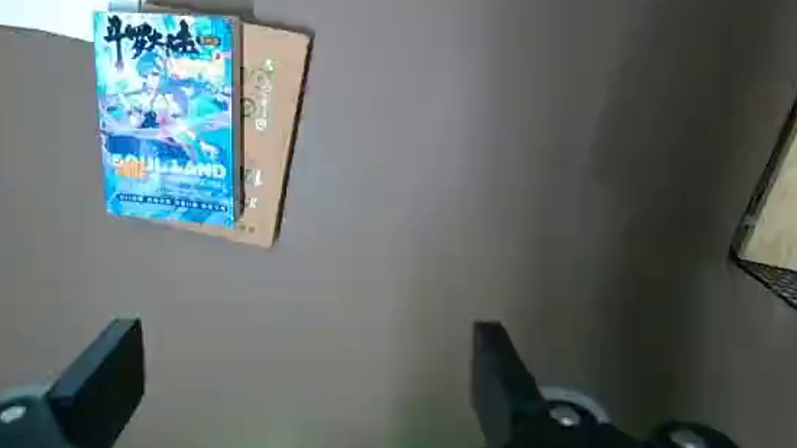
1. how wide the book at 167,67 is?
14.7 centimetres
